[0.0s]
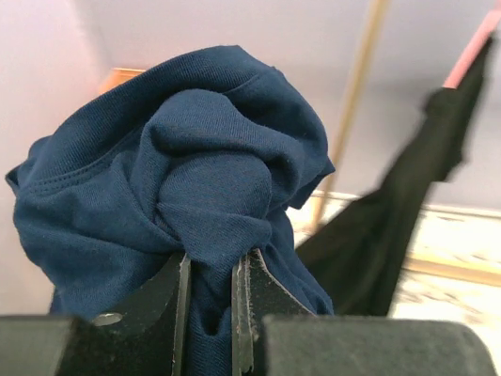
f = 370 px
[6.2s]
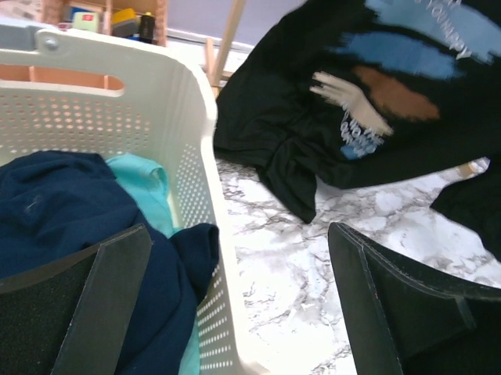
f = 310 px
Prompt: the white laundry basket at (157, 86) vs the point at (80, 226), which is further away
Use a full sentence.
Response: Between the white laundry basket at (157, 86) and the point at (80, 226), the one lying at greater depth is the white laundry basket at (157, 86).

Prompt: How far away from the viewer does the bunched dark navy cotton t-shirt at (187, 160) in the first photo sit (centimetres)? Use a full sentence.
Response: From where the picture was taken, the bunched dark navy cotton t-shirt at (187, 160) in the first photo is about 10.9 centimeters away.

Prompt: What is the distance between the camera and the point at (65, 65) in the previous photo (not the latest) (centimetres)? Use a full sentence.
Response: The point at (65, 65) in the previous photo (not the latest) lies at roughly 61.7 centimeters from the camera.

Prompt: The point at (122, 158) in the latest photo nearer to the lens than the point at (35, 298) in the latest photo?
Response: no

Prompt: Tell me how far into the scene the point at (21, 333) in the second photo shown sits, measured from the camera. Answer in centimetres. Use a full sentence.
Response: Seen from the camera, the point at (21, 333) in the second photo shown lies at a depth of 6.6 centimeters.

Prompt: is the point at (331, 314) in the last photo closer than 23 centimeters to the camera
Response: no

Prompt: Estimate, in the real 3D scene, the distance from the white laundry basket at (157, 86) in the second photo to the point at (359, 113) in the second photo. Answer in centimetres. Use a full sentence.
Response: The Euclidean distance from the white laundry basket at (157, 86) in the second photo to the point at (359, 113) in the second photo measures 29.5 centimeters.

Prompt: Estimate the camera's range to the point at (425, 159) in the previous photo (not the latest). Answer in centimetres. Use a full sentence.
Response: Measured from the camera, the point at (425, 159) in the previous photo (not the latest) is 48.3 centimeters away.

